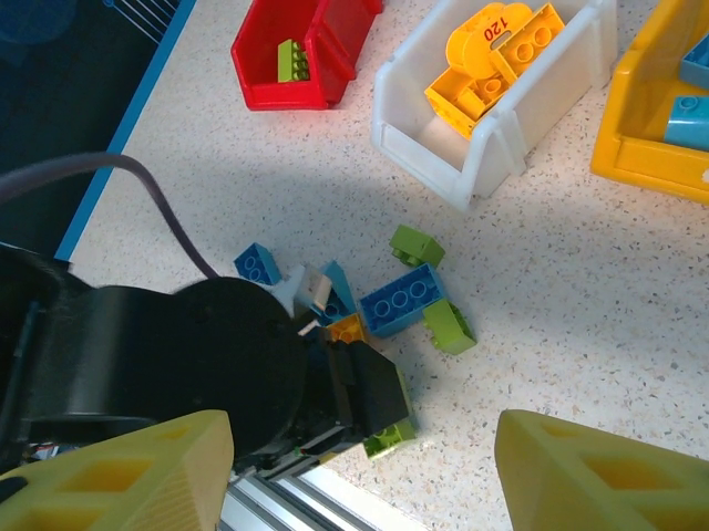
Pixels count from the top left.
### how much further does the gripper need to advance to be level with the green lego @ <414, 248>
235mm.

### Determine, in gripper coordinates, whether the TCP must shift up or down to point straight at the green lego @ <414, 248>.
Down.

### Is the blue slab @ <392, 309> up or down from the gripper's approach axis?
Down.

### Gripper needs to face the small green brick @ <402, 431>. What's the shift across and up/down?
Right by 30mm and down by 162mm.

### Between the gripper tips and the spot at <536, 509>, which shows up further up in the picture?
The gripper tips.

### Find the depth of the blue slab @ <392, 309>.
337mm.

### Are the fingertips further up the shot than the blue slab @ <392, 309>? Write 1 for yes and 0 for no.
0.

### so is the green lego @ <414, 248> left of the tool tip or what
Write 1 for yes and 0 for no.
0

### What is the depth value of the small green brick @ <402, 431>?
300mm.

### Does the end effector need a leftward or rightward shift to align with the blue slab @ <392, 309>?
Right.

